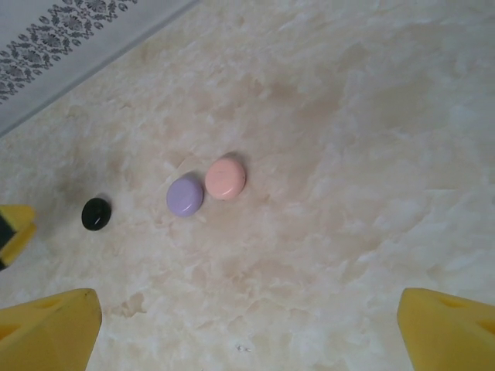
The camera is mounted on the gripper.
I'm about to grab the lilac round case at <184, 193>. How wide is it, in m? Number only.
0.049
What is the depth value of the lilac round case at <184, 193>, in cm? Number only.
36.3
